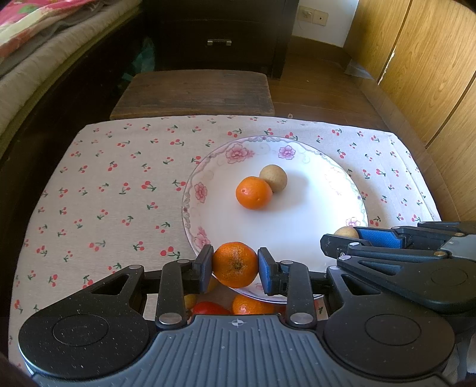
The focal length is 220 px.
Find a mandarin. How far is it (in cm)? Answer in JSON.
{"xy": [235, 264], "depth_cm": 13.5}
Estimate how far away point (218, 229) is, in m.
0.210
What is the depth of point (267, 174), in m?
0.229
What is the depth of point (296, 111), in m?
0.745
